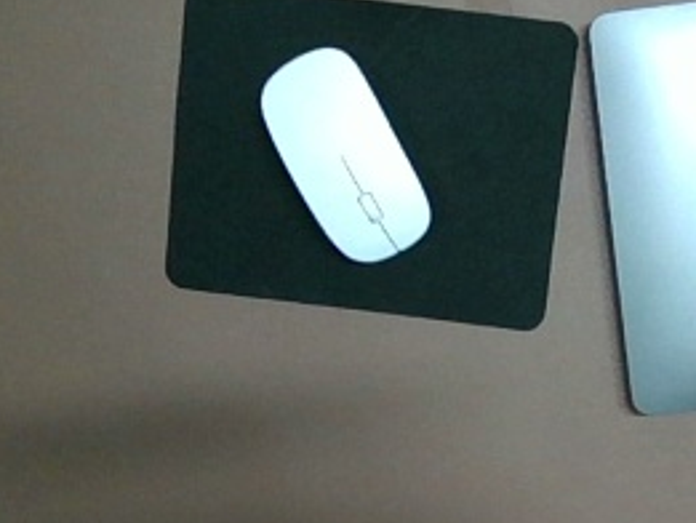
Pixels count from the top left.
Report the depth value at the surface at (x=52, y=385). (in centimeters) 60.3 cm
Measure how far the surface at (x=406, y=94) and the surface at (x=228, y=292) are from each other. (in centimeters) 14.3 cm
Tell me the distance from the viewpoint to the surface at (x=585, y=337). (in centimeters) 54.2 cm
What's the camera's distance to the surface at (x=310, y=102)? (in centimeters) 54.2 cm
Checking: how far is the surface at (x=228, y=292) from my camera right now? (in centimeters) 57.9 cm
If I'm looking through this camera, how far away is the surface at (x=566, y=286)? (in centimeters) 54.2 cm
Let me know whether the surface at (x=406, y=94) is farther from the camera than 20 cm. yes
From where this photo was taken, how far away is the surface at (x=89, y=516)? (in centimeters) 60.5 cm
